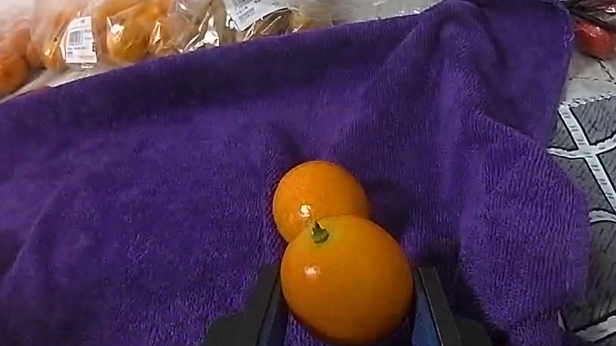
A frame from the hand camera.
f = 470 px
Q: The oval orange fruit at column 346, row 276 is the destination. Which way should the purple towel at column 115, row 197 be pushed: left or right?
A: right
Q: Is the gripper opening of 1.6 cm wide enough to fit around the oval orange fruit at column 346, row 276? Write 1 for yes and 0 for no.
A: 0
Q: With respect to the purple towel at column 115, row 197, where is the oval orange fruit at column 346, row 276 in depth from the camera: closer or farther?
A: closer
